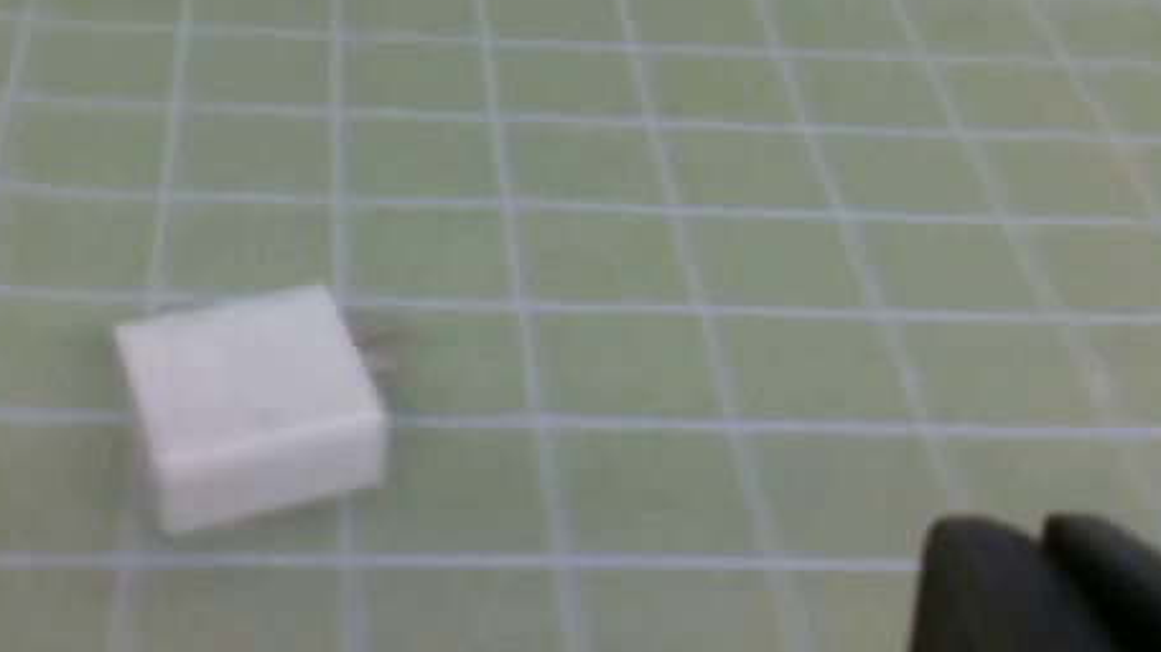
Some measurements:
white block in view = Yep.
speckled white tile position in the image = Can't see any speckled white tile.
